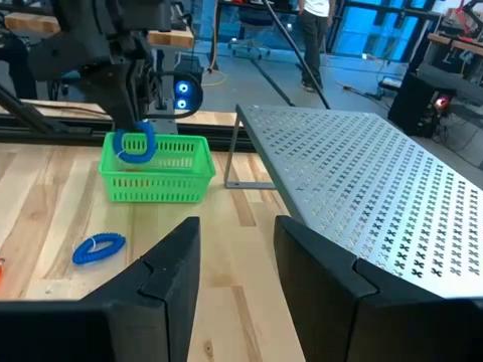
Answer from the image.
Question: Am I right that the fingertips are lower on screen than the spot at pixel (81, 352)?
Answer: no

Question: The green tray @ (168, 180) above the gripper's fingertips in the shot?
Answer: yes

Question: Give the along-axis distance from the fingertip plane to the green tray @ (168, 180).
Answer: 12.3 in

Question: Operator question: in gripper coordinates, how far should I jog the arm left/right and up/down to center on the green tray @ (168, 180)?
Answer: left 2.8 in / down 3.8 in

